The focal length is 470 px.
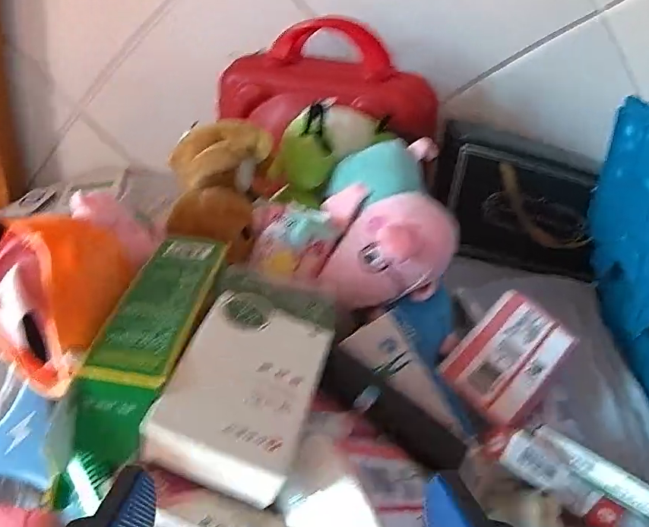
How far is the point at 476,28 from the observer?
0.66m

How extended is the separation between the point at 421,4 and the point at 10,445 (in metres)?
0.77

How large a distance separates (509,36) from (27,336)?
30.06 inches

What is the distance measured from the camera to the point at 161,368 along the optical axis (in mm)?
227

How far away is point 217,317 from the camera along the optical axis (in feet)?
0.90

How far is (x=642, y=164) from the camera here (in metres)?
0.46

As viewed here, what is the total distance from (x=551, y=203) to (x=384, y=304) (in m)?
0.36

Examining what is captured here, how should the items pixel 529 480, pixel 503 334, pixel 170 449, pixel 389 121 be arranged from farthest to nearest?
pixel 389 121, pixel 503 334, pixel 529 480, pixel 170 449

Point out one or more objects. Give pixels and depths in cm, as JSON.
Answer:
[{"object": "flat white box", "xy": [243, 395], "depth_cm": 23.1}, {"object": "long green cardboard carton", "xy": [144, 325], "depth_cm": 25.4}, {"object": "soft fox-faced toy", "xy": [38, 287], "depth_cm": 24.0}]

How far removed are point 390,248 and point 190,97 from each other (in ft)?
1.81

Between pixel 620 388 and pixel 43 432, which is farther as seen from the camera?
pixel 620 388

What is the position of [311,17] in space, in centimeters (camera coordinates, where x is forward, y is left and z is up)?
(67.8, 1.2, 39.9)

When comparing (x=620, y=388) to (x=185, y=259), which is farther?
(x=620, y=388)

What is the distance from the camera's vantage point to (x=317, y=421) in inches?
10.28

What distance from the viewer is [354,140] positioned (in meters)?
0.48

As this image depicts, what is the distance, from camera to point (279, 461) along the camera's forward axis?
0.679 feet

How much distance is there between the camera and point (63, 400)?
0.657ft

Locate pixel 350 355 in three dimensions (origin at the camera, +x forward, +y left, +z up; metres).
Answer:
(0.338, -0.019, -0.067)
